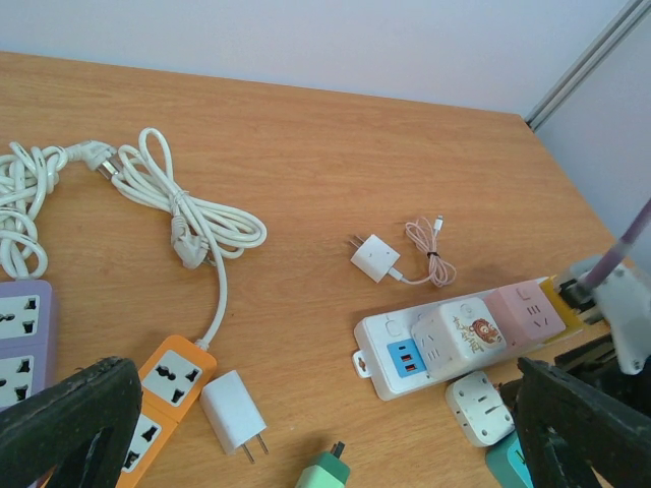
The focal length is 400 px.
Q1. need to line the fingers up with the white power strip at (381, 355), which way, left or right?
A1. Right

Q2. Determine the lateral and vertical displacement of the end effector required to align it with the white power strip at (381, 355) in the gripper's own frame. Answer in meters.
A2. Right: 0.053 m, then down: 0.193 m

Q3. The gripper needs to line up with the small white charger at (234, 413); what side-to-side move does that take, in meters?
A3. Left: 0.068 m

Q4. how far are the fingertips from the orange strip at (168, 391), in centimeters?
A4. Approximately 25.3 cm

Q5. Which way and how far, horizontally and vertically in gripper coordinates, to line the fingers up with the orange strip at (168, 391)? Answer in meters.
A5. Left: 0.121 m, then down: 0.164 m

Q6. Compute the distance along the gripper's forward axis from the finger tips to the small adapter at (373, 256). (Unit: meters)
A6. Approximately 0.331 m

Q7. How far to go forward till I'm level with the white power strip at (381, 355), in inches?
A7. Approximately 8.9 in

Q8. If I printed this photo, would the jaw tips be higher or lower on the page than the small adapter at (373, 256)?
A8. Lower

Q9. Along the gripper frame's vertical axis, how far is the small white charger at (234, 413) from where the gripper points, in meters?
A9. Down: 0.171 m

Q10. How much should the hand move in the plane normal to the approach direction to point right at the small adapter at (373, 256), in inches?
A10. Right: 2.1 in, then down: 5.6 in

